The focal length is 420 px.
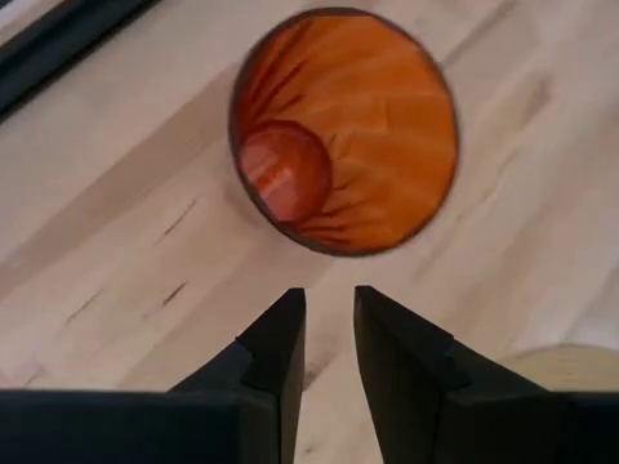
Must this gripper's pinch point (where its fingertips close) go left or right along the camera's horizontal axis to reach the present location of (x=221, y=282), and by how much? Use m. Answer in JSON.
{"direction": "left", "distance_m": 0.058}

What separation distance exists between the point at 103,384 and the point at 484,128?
0.298m

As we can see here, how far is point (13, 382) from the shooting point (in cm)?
21.0

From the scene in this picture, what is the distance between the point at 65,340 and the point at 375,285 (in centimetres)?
18.6

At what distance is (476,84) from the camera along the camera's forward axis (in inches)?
11.93

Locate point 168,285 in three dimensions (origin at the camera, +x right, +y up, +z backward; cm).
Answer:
(-8.1, -3.1, -23.5)

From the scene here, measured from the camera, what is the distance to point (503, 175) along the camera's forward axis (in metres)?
0.310

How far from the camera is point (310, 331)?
26.2cm

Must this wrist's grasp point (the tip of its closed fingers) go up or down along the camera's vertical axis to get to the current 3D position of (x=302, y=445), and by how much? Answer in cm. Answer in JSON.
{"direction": "down", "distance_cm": 11.4}

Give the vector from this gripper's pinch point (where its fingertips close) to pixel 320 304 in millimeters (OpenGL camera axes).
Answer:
(1, -26, -155)

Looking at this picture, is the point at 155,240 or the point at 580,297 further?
the point at 580,297

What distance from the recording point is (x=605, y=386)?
1.109 ft

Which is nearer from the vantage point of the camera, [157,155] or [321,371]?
[157,155]

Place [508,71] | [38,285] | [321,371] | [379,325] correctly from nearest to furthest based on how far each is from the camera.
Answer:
[379,325] < [38,285] < [321,371] < [508,71]

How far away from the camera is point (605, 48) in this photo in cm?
34.3

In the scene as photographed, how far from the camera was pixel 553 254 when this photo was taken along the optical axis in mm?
324

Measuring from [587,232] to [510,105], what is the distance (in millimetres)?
120

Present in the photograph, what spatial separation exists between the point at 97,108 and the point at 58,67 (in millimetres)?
27

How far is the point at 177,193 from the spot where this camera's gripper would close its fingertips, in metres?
0.157

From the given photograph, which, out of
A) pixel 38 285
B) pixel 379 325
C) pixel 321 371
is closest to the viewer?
pixel 379 325

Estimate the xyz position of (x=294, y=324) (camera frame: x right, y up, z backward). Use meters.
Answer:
(-0.003, -0.018, -0.081)

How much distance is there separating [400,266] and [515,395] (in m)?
0.228

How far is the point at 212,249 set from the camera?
0.243 meters

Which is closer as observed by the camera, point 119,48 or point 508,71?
point 119,48

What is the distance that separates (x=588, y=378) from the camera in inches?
13.08

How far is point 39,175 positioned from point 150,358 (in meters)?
0.116

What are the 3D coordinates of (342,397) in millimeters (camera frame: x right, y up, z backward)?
(21, -107, -268)
